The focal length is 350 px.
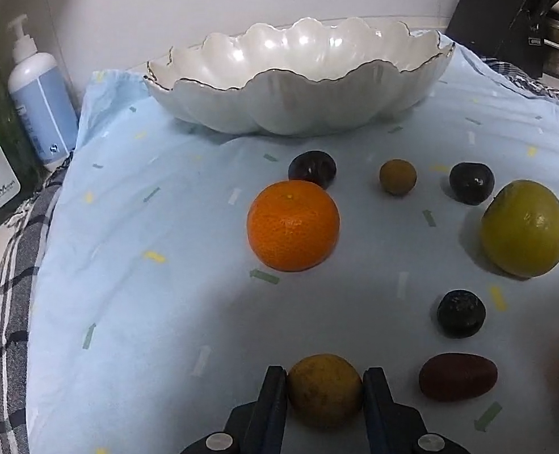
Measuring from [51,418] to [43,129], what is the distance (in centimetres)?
30.0

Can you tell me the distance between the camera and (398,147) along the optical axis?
247mm

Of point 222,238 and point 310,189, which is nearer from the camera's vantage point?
point 310,189

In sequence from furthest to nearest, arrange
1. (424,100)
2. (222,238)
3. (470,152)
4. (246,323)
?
(424,100) → (470,152) → (222,238) → (246,323)

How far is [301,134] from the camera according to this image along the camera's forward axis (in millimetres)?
260

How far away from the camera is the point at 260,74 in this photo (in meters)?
0.194

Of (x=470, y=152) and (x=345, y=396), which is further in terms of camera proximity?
(x=470, y=152)

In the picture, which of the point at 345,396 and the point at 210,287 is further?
the point at 210,287

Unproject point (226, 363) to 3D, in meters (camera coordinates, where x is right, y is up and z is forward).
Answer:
(-0.023, -0.055, 0.135)

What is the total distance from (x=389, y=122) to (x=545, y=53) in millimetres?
412

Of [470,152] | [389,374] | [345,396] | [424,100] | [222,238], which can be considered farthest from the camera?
[424,100]

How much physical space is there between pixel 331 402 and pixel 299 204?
3.49 inches

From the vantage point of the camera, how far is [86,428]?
0.116 meters

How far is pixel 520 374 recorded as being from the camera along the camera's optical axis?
109mm

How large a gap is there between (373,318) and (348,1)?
0.491 meters

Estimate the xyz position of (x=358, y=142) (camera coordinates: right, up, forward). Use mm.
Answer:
(58, 66, 257)

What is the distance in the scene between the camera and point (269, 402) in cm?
9.0

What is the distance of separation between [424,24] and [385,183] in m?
0.488

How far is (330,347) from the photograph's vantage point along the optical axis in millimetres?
135

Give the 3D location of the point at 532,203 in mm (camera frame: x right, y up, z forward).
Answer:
(112, 16, 128)

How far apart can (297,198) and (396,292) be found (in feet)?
0.206

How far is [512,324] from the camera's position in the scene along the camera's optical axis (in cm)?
12.7

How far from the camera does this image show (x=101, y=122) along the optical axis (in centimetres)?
35.4
